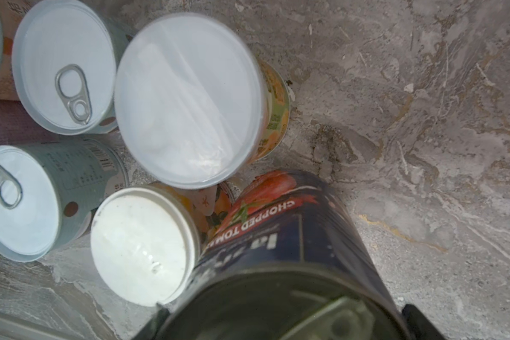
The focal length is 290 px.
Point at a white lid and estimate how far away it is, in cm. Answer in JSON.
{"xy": [191, 104], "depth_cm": 13.1}
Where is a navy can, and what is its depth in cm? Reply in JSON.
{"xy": [282, 339], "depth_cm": 7.1}
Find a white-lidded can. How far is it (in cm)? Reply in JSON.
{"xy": [41, 188], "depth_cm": 18.5}
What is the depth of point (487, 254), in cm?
19.4
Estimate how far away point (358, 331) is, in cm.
6.9
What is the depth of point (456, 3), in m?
0.180
